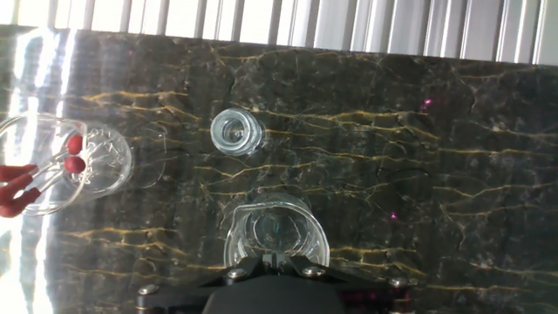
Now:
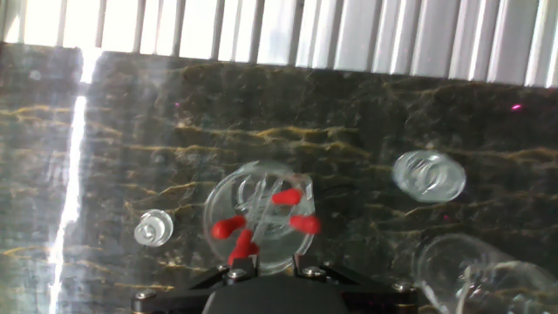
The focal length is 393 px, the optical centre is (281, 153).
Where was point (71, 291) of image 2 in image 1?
out of view
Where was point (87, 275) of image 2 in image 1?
out of view
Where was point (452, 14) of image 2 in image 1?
out of view
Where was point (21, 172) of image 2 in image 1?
out of view
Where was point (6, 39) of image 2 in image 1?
out of view
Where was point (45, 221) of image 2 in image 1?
out of view
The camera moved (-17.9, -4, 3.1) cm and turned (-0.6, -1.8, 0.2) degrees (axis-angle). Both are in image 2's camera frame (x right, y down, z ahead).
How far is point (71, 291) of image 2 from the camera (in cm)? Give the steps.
In image 1: out of view, so can't triangulate
Depth ≈ 40.6 cm
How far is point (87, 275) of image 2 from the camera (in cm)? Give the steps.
In image 1: out of view, so can't triangulate
Depth ≈ 40.5 cm
